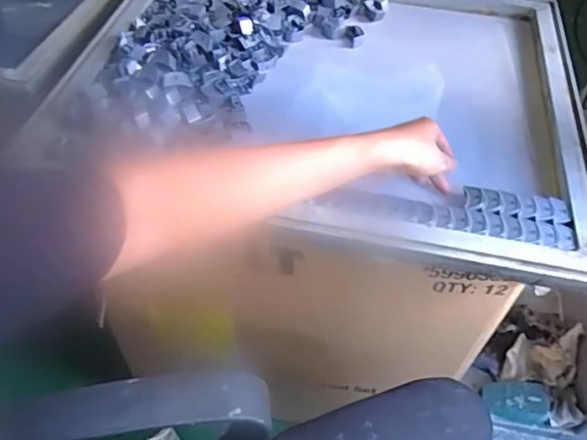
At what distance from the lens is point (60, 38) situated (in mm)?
816

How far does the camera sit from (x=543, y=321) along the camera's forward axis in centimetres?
110.2

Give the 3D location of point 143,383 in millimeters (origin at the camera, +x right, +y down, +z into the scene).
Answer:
(-138, 150, 497)

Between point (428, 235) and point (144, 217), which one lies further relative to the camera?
point (144, 217)

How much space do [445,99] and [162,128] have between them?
0.411m

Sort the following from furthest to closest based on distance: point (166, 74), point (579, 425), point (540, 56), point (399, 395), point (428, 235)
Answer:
1. point (579, 425)
2. point (540, 56)
3. point (166, 74)
4. point (399, 395)
5. point (428, 235)

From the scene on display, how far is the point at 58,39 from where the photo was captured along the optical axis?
2.684ft

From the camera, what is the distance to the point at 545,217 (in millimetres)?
605

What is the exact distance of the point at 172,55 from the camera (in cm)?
75.3

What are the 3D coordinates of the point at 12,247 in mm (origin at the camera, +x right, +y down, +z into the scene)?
(-499, 48, 956)

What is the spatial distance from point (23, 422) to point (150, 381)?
108mm

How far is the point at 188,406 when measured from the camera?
485 millimetres

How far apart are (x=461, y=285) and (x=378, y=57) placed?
1.281 feet

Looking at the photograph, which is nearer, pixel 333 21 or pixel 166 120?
pixel 166 120

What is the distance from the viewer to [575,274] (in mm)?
556

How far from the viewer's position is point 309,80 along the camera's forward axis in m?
0.798

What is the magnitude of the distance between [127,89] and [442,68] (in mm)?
473

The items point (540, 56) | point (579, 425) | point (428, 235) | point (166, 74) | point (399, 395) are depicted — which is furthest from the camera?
point (579, 425)

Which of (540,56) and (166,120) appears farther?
(540,56)

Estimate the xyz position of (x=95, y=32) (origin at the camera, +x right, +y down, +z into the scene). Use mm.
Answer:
(-304, -288, 816)

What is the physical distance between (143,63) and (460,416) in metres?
0.609

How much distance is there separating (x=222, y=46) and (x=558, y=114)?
477 mm

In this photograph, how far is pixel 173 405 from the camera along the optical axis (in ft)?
1.593
